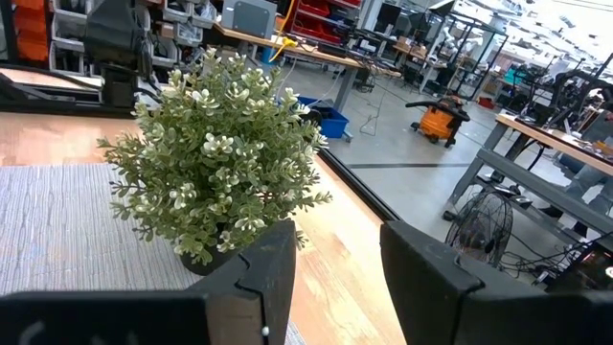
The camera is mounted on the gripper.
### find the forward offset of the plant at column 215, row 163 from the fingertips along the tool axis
In the gripper's forward direction, the gap from the tips to the plant at column 215, row 163 measures 123 mm.

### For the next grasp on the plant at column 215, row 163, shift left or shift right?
The side of the gripper that the plant at column 215, row 163 is on is the left.

